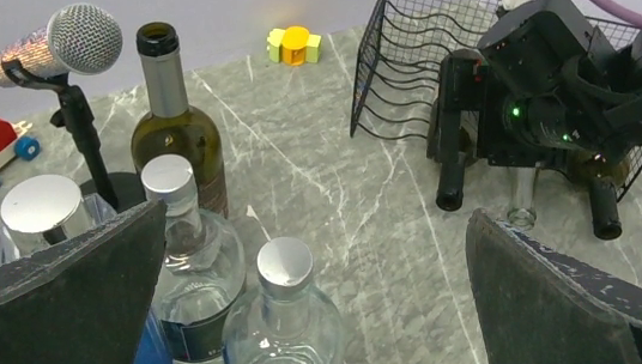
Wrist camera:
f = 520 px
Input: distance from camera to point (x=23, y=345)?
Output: 8.4 centimeters.
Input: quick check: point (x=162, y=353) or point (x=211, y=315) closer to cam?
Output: Point (x=162, y=353).
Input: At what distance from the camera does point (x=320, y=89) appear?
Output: 78.1 centimeters.
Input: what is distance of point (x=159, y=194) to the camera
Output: 34.0 centimeters.
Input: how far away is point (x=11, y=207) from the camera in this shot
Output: 23.7 centimeters.
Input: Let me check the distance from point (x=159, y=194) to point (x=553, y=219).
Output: 50.5 centimeters.
